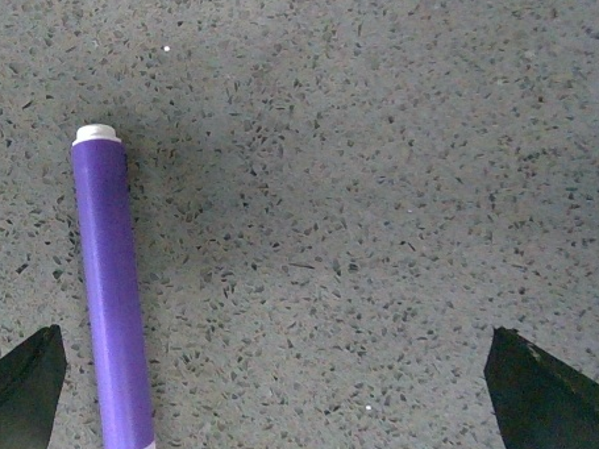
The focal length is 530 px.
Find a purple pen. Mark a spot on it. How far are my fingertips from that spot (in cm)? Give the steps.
Where the fingertips would meet: at (269, 349), depth ≈ 10.2 cm
Purple pen: at (115, 311), depth ≈ 15.4 cm
Ahead = object depth − fingertip depth = 15.4 − 10.2 = 5.2 cm
Right of the fingertips ≈ -4.1 cm
Down from the fingertips ≈ 0.0 cm
Total distance = √(ahead² + right² + down²) = √(5.2² + (-4.1)² + 0.0²) = 6.6 cm
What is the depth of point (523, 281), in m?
0.174
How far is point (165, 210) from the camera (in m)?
0.168
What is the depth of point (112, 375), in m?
0.152
